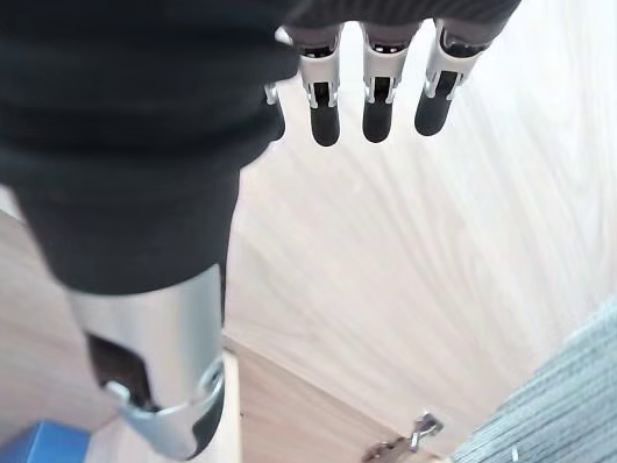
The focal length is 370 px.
Where along the depth axis is the surface at [123, 165], counting from the camera?
=> 0.049 metres
Depth ordering question: the surface at [103, 340] in front of the surface at [147, 52] relative to the camera? Yes or no?
=> no
Work out how far the surface at [481, 0] is from the camera's viewpoint.
=> 0.076 metres
Quick one: depth of the surface at [257, 327]?
=> 0.379 metres
distance camera the surface at [257, 372]
=> 0.407 metres
Can you estimate how far the surface at [481, 0] is from the surface at [257, 327]?
=> 0.348 metres
